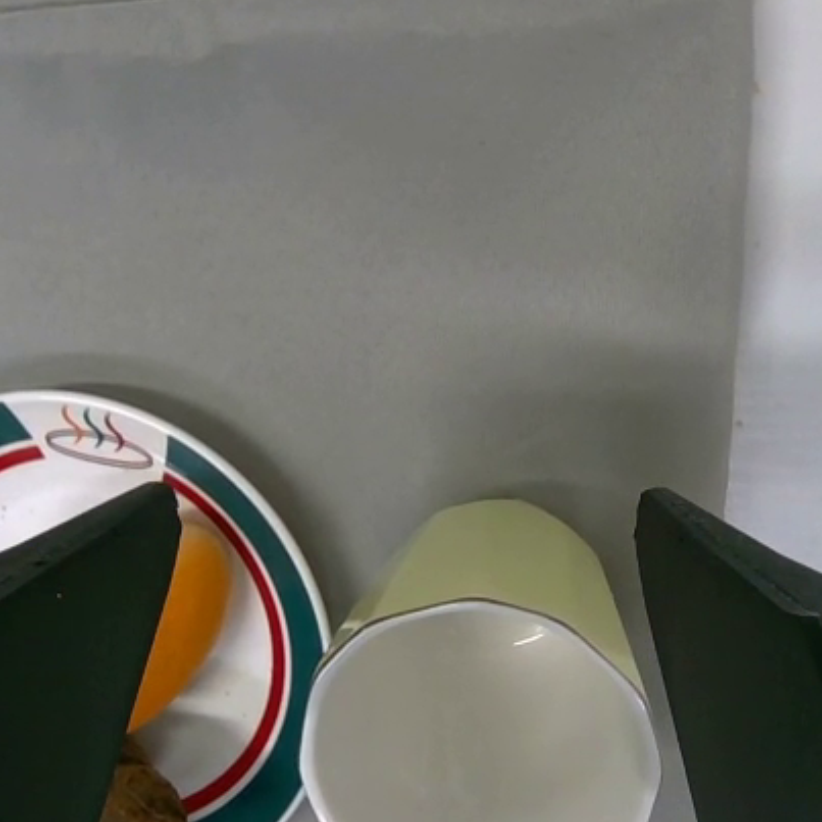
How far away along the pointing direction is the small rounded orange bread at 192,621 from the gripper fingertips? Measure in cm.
approximately 3.7cm
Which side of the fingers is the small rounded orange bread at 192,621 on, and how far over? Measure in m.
left: 0.077m
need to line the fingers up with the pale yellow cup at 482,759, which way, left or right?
right
